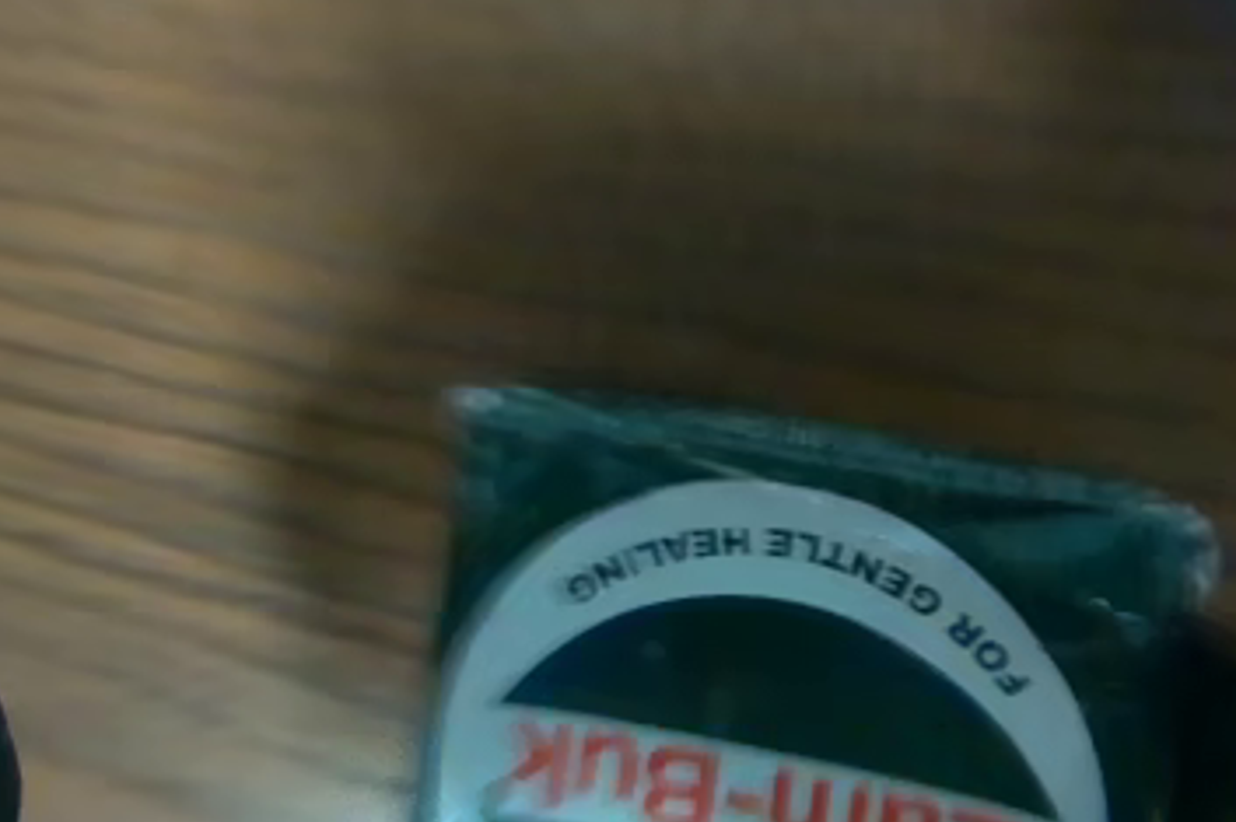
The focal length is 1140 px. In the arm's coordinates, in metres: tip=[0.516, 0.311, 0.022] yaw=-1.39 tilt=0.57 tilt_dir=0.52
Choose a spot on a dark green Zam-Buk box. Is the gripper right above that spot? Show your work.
Dark green Zam-Buk box: pixel (800, 753)
Where the gripper would land: (541, 758)
Offset right in the picture: about 0.022 m
Offset up in the picture: about 0.002 m
Picture right, in the arm's axes = (cos(yaw), sin(yaw)) = (cos(-1.39), sin(-1.39)) = (0.180, -0.984)
Picture up, in the arm's axes = (-sin(yaw), cos(yaw)) = (0.984, 0.180)
Move = offset right * picture right + offset up * picture up = 0.022 * (0.180, -0.984) + 0.002 * (0.984, 0.180) = (0.006, -0.021) m
New position = tip + move = (0.516, 0.311) + (0.006, -0.021) = (0.522, 0.290) m
Length of the move = sqrt(0.006^2 + (-0.021)^2) = 0.022 m
Lined up (within 0.02 m)? 0.022 >= 0.02, so no
